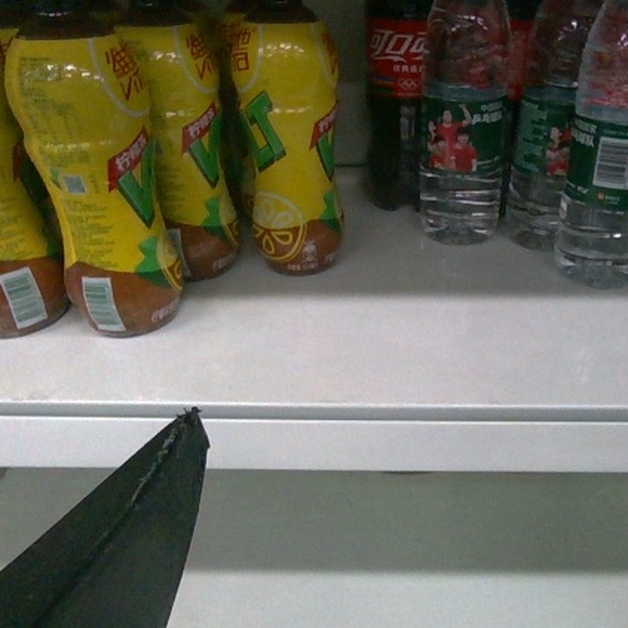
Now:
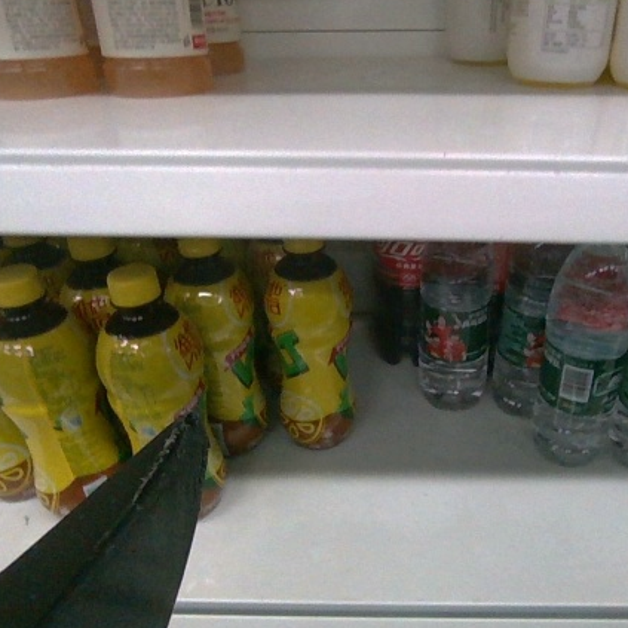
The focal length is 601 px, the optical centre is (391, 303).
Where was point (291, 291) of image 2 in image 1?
[262, 37]
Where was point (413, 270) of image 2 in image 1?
[413, 75]
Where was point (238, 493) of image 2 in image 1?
[198, 311]
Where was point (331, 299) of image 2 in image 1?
[313, 52]
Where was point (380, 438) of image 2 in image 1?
[374, 267]
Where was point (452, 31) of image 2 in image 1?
out of view
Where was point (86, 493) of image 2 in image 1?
[4, 285]
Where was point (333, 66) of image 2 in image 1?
out of view
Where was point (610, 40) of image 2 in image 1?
out of view
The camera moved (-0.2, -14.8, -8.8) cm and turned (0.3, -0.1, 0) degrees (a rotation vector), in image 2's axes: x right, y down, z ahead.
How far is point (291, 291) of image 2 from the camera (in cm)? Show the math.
Same point in image 1: (262, 37)
Lens distortion: small
Corrected for the turn = (262, 37) rotated by (-0.3, 0.1, 0) degrees = (263, 41)
Shift in y = 41 − 291 = -250 px
Pixels from centre = 41 − 303 = -262 px
Depth = (focal length × move down − pixels from centre × move ahead) ÷ shift = (601 × (-14.8) − (-262) × (-8.8)) ÷ (-250) = (-8894.8 − 2305.6) ÷ (-250) = -11200.4 ÷ (-250) = 44.8 cm
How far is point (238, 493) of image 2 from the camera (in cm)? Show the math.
Same point in image 1: (198, 311)
Lens distortion: small
Corrected for the turn = (198, 311) rotated by (-0.3, 0.1, 0) degrees = (199, 314)
Shift in y = 314 − 493 = -179 px
Pixels from centre = 314 − 303 = 11 px
Depth = (focal length × move down − pixels from centre × move ahead) ÷ shift = (601 × (-14.8) − 11 × (-8.8)) ÷ (-179) = (-8894.8 − (-96.8)) ÷ (-179) = -8798 ÷ (-179) = 49.2 cm
